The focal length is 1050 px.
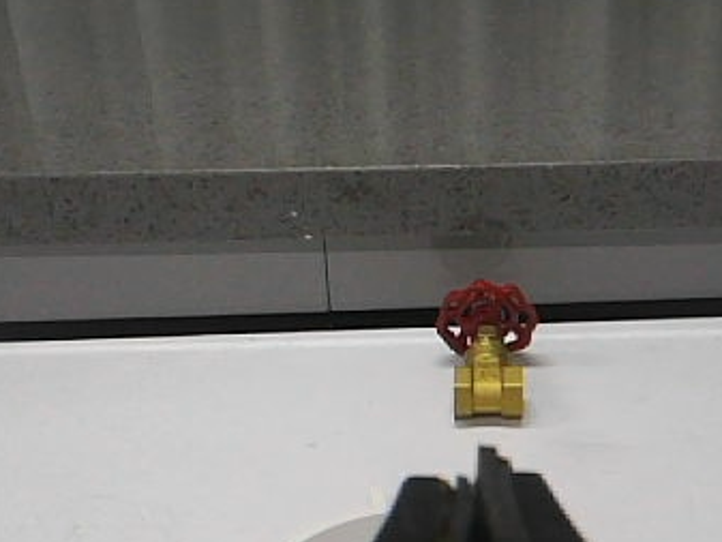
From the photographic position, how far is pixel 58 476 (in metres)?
0.48

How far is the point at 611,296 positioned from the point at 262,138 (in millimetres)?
215

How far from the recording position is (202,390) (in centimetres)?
54.1

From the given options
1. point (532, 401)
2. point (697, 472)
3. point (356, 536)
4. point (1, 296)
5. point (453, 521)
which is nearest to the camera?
point (453, 521)

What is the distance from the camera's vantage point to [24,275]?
1.936ft

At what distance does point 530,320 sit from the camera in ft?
1.73

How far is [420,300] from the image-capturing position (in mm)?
587

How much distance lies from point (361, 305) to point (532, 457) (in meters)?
0.16

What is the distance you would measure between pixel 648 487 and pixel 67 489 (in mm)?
252

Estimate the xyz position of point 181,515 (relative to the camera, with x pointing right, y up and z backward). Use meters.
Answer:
(-0.075, -0.103, -0.450)

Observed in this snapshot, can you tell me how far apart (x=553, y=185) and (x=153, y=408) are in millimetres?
232

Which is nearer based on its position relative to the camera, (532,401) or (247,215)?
(532,401)

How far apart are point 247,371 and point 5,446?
0.12 m

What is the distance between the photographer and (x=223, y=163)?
561 mm

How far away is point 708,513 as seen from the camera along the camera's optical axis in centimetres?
42.1

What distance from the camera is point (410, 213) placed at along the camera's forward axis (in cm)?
55.7

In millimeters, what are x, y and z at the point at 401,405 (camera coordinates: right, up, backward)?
(20, -66, -513)

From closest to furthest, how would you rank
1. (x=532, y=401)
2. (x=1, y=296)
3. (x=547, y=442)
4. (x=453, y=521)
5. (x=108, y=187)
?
(x=453, y=521)
(x=547, y=442)
(x=532, y=401)
(x=108, y=187)
(x=1, y=296)

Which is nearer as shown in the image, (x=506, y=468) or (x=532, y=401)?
(x=506, y=468)

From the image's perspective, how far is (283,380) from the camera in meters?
0.54

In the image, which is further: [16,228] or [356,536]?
[16,228]

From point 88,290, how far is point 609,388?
0.29m

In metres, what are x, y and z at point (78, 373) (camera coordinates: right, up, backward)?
(-0.146, -0.054, -0.565)
